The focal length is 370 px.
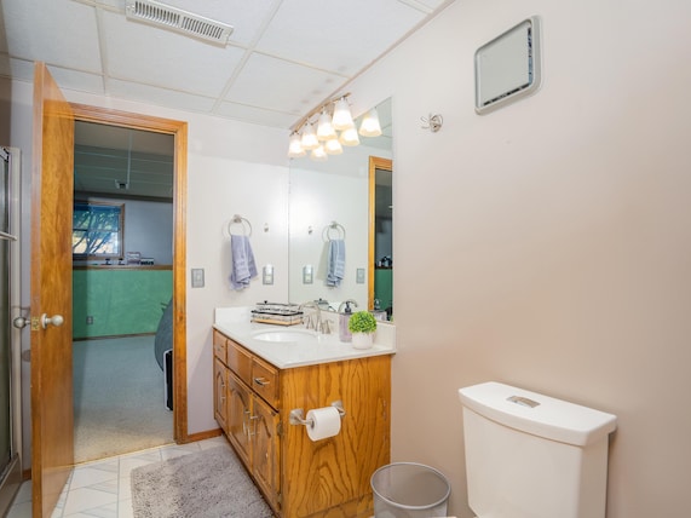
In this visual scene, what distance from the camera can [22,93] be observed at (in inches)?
80.8

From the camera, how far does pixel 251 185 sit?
2698 millimetres

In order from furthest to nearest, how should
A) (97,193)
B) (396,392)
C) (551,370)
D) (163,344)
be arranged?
(97,193)
(163,344)
(396,392)
(551,370)

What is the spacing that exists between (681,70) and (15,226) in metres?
2.88

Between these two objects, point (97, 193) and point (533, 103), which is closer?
point (533, 103)

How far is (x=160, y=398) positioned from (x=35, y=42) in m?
2.76

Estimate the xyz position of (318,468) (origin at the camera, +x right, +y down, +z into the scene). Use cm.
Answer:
(-12, 91, 160)

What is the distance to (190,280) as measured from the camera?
97.8 inches

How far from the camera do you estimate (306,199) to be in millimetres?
2645

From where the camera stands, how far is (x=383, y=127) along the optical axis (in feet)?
6.16

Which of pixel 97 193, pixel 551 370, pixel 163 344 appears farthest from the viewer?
pixel 97 193

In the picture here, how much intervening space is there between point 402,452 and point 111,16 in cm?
231

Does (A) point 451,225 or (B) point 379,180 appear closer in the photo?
(A) point 451,225

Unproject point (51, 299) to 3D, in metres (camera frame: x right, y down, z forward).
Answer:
(-1.37, 0.19, 1.69)

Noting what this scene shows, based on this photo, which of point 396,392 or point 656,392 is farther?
point 396,392

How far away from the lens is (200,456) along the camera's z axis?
2.27 m

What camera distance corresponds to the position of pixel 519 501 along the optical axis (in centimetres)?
100

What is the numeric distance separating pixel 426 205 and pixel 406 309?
0.48 metres

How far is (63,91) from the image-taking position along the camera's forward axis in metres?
2.16

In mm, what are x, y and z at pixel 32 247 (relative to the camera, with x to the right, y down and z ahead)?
(-1351, -50, 1561)

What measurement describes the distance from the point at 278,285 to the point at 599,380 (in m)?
2.16

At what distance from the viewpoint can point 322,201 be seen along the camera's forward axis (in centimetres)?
249

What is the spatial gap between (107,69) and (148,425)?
2.39 metres
